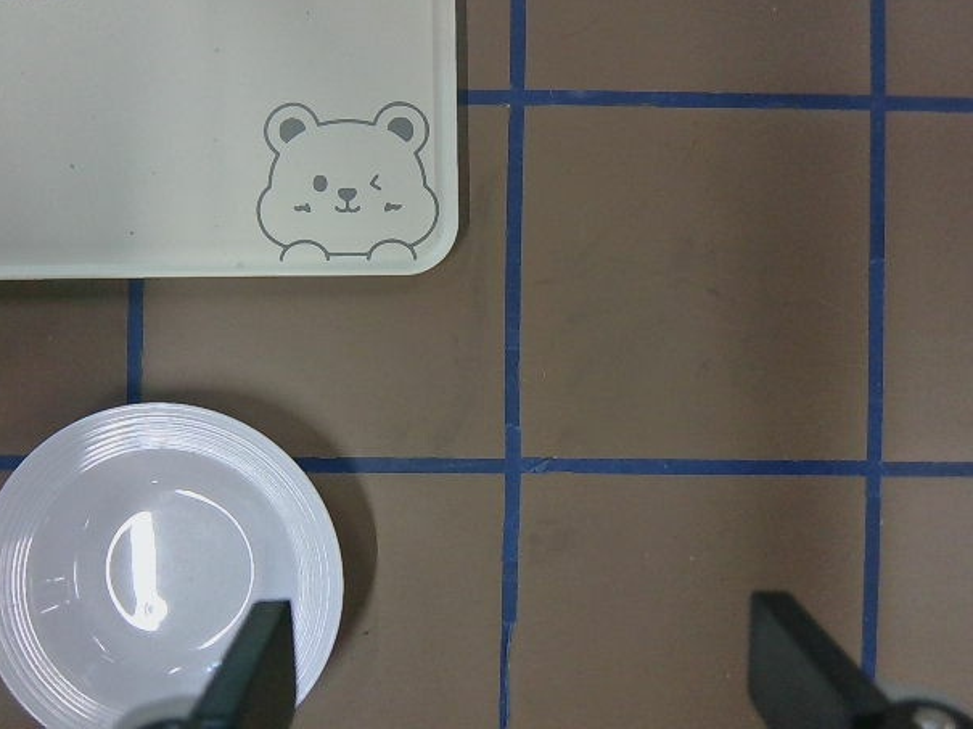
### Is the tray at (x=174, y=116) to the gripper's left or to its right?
left

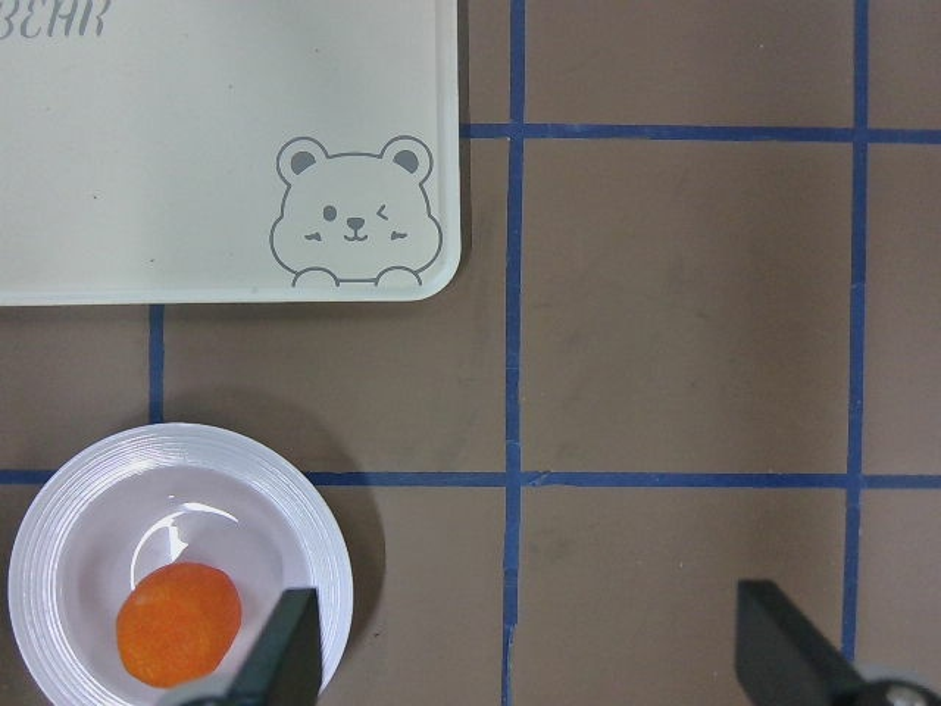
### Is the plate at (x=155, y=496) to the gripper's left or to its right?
left

